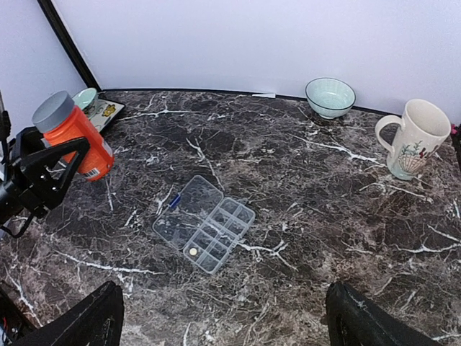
If the orange bottle at (60, 119) were shoved straight toward the mug at (408, 147), which way would it slide in the camera's view, left or right?
[a] right
[b] left

a

Which of the gripper's sides, right or left, faces away from the orange bottle at (60, 119) from the wrist camera's view?
[a] right
[b] left

a

If the two objects were slid sideways until they lined up along the camera's line of sight, which would block the other from view, the orange bottle at (60, 119) or the mug at (408, 147)?
[a] the orange bottle
[b] the mug

a

Holding the mug at (408, 147) still, which way must the gripper be shifted, right or left as the camera sees it, to end up at the mug at (408, 147)?
[a] right
[b] left

a

Would a camera move just long enough to touch the orange bottle at (60, 119) be too short to touch the mug at (408, 147)?
[a] yes
[b] no

a

